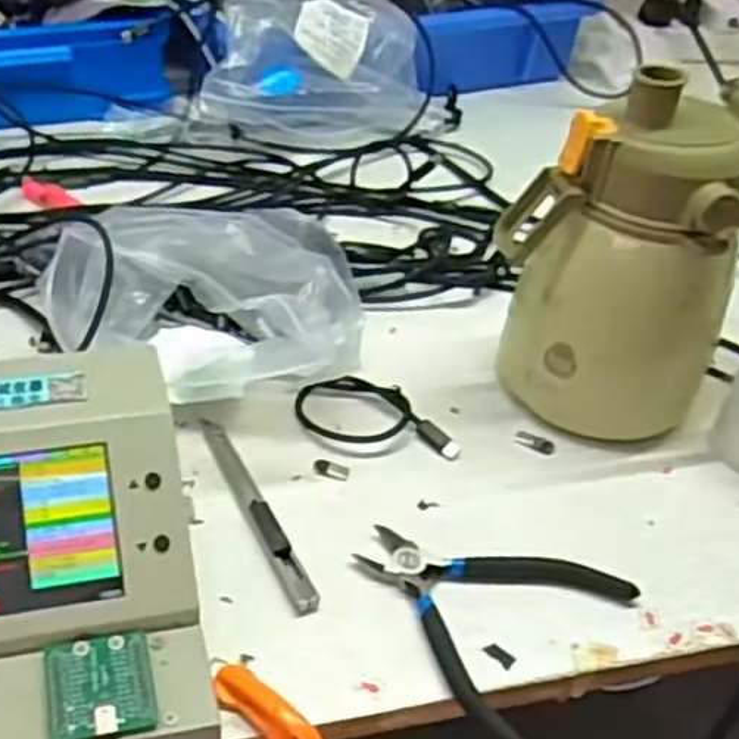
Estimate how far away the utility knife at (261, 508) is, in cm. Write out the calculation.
Edges: (209, 420), (312, 613)
Actual span parallel to the image plane ≈ 10.6 cm
Apparent span = √((312 − 209)² + (613 − 420)²) = 219 px
Focal length ≈ 940 px
Distance = focal length × actual span / apparent span = 940 × 10.6 / 219 = 45.5 cm
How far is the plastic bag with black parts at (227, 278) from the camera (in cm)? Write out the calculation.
Edges: (39, 304), (361, 304)
Actual span parallel to the image plane ≈ 17.6 cm
Apparent span = 361 − 39 = 322 px
Distance = focal length × actual span / apparent span = 940 × 17.6 / 322 = 51.4 cm
